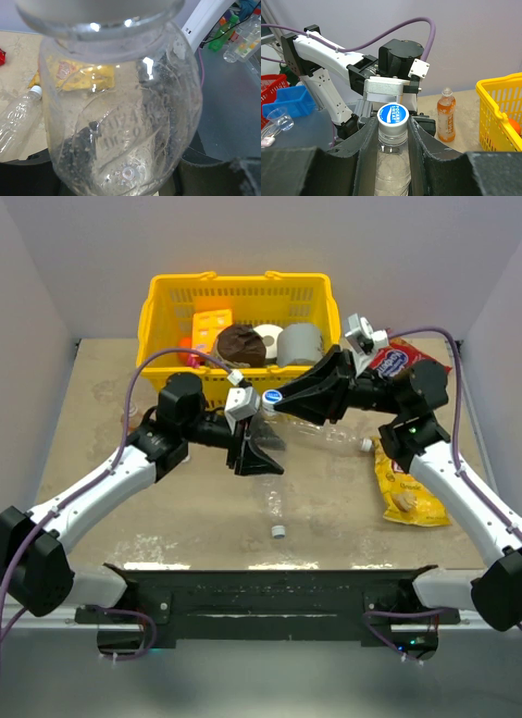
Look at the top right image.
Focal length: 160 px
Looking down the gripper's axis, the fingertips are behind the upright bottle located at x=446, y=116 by 20 centimeters.
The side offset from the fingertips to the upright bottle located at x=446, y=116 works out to 17 centimeters to the right.
